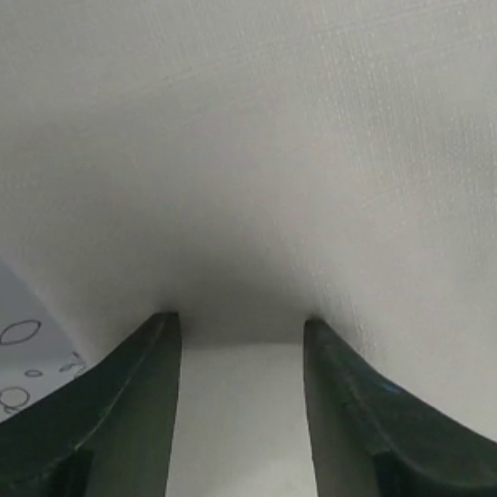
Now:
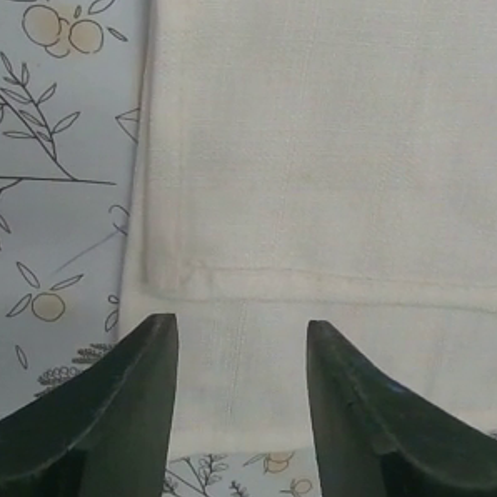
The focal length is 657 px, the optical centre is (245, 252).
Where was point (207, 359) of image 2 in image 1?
out of view
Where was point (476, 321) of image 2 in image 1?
out of view
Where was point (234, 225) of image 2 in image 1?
out of view
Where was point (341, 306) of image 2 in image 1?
out of view
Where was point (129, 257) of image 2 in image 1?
out of view
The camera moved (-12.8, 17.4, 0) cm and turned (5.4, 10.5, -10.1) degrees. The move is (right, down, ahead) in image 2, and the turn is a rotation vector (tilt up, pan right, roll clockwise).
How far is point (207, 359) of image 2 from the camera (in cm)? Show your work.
Same point in image 1: out of view, so can't triangulate
Depth ≈ 20.7 cm
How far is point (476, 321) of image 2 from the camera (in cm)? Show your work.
Same point in image 1: out of view, so can't triangulate
Depth ≈ 22.7 cm
